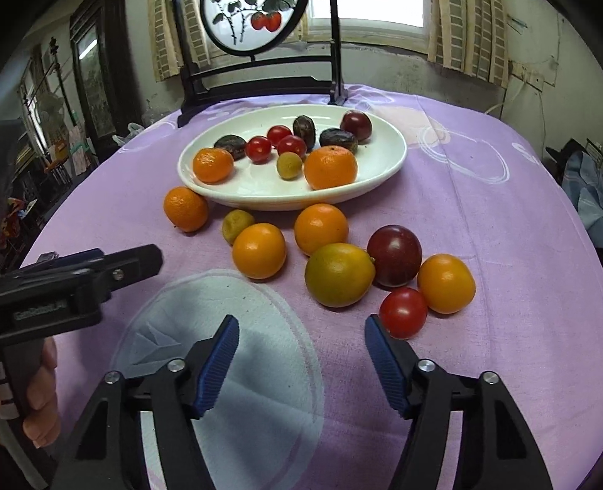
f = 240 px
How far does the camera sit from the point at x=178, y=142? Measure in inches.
13.8 inches or so.
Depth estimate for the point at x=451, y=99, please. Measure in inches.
Somewhere near 28.7 inches.
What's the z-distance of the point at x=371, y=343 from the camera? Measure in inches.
I'd say 4.0 inches.
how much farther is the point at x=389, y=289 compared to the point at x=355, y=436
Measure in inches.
2.3 inches.
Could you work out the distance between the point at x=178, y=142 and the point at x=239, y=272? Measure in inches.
About 12.6 inches.
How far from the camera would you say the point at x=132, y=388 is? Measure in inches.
The camera is 2.3 inches from the point at x=132, y=388.
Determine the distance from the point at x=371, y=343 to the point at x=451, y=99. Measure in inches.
Straight line: 43.7 inches.
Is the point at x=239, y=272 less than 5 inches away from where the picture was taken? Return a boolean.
false
